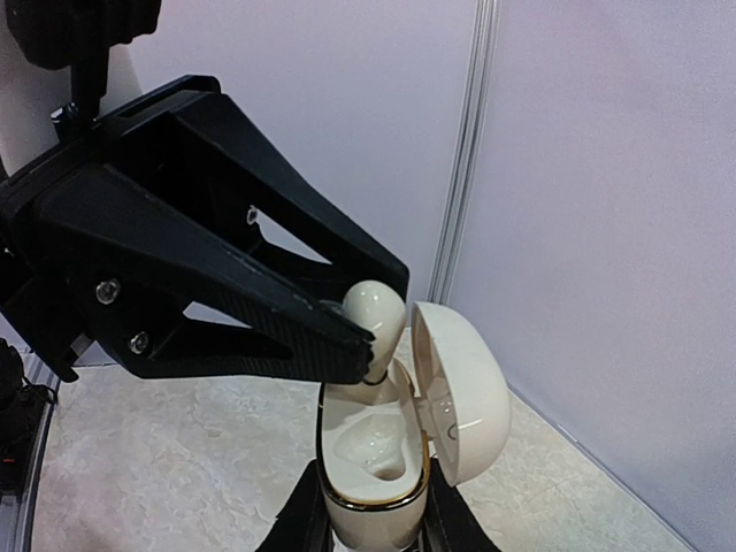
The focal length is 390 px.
<question>Depth to point 214,536, please. Answer in millimeters. Number only.</question>
<answer>318</answer>
<question>Between point 214,536 and point 474,293, how far is it in millimeters? Number only.</question>
<answer>600</answer>
<question>Give the depth of point 130,131 relative to the camera. Answer in millimeters. Number only.</question>
<answer>82</answer>
<question>In this photo, does point 539,376 lie less than 900 millimetres from the point the shot was taken from? (yes/no)</question>
<answer>Yes</answer>
<question>How much distance separates the camera from point 666,300 in millimeters? Number only.</question>
<answer>396</answer>
